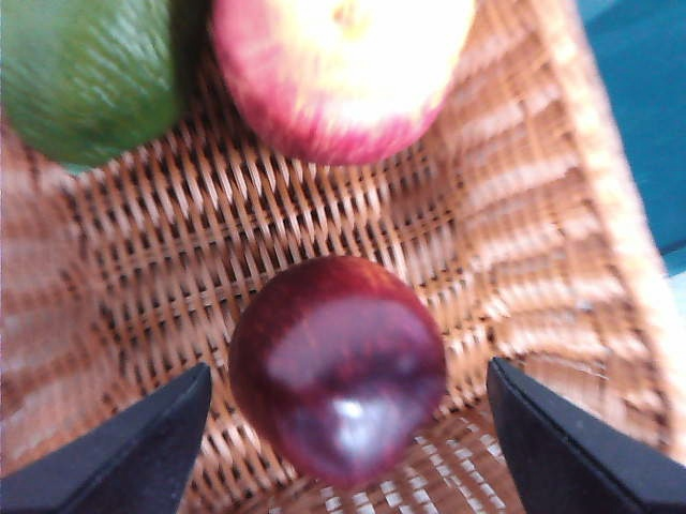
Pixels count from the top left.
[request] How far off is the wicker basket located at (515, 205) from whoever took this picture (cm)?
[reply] Looks like 16.4 centimeters.
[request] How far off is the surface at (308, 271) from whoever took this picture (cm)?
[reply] Looks like 13.4 centimeters.
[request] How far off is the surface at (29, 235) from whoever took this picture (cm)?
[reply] Looks like 15.3 centimeters.
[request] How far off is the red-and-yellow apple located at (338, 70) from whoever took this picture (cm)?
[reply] Looks like 12.0 centimeters.
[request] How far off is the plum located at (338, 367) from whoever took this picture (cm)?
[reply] Looks like 12.0 centimeters.
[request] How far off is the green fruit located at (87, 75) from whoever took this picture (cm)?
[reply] Looks like 12.7 centimeters.
